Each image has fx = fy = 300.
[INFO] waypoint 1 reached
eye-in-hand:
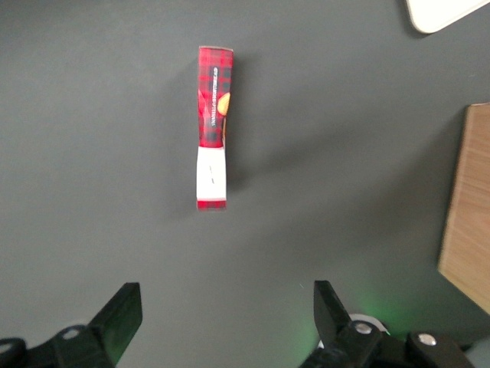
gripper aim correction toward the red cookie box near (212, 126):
3.0 cm to the left / 9.2 cm up.
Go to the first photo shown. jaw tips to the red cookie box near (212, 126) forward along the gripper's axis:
22.5 cm.
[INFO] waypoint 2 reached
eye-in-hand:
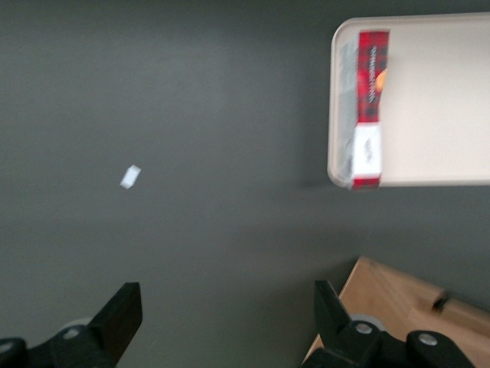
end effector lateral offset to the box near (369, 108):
19.0 cm to the right.
